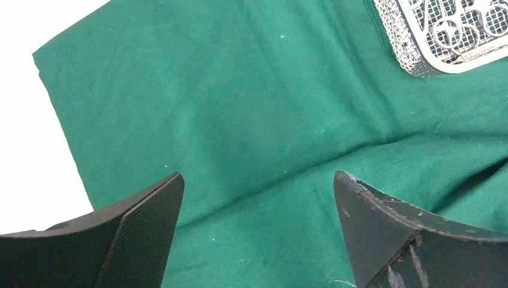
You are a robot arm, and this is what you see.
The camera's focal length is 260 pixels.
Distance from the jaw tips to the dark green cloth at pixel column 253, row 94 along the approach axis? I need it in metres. 0.159 m
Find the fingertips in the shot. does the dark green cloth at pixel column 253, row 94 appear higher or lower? higher
